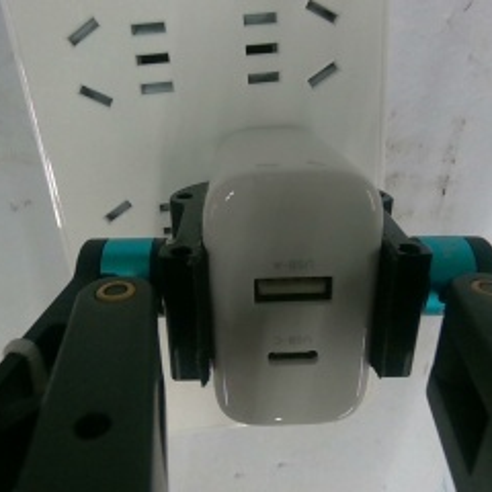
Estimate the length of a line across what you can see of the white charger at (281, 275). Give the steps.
Physical span ≈ 2.6 cm
Endpoints: (210, 275), (376, 275)
Apparent span = 376 - 210 = 166 px
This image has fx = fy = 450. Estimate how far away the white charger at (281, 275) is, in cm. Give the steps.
Depth = focal length * physical span / apparent span = 450 * 2.6 / 166 = 7.0 cm
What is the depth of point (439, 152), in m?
0.147
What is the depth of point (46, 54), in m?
0.100
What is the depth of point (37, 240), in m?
0.147
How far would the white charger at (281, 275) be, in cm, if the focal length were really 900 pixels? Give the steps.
Depth = focal length * physical span / apparent span = 900 * 2.6 / 166 = 14.1 cm
